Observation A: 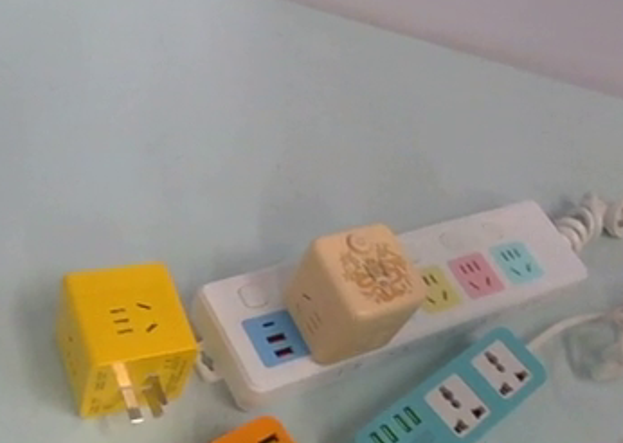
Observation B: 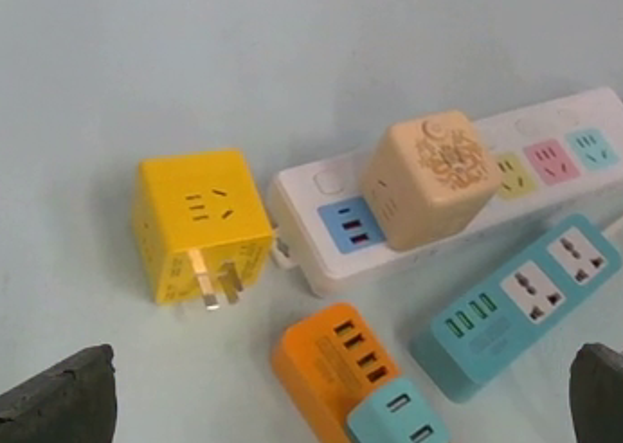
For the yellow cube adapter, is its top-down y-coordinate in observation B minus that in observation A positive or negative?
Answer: negative
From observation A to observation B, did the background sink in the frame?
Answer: no
